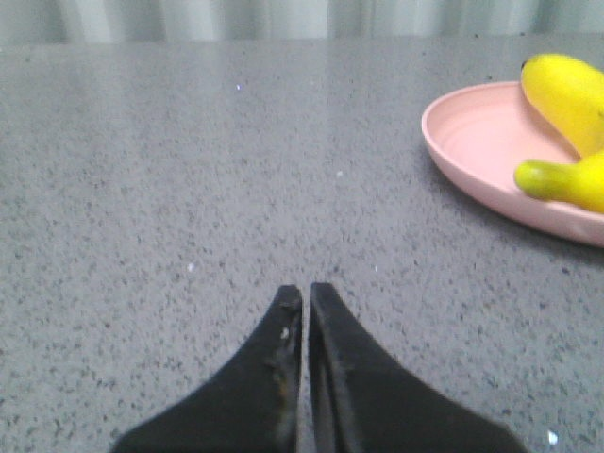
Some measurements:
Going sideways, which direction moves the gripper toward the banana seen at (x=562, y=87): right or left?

right

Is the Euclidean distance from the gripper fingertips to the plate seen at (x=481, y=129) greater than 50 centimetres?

no

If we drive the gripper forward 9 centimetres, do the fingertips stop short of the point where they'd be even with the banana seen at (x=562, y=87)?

yes

